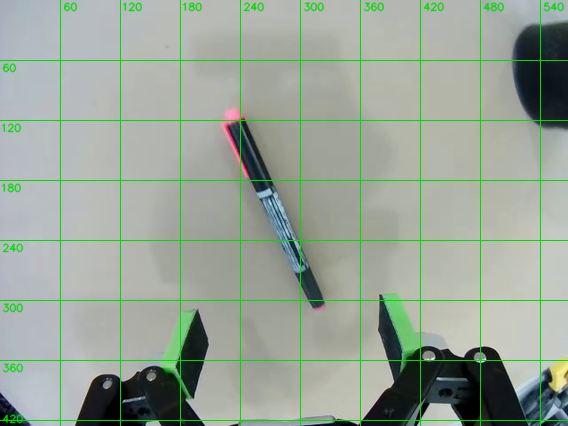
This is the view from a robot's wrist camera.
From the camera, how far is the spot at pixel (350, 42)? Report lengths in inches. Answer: 6.4
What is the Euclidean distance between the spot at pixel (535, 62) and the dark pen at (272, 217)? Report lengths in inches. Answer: 7.9
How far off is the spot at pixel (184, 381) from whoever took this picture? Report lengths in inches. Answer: 4.1
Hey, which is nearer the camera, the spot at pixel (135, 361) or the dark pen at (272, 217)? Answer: dark pen at (272, 217)
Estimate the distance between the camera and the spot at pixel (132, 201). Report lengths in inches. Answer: 7.3
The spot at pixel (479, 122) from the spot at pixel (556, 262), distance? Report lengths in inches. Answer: 6.6
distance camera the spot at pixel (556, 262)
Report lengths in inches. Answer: 8.8
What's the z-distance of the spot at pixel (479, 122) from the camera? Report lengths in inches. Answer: 7.1
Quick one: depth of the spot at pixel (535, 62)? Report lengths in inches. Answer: 5.7
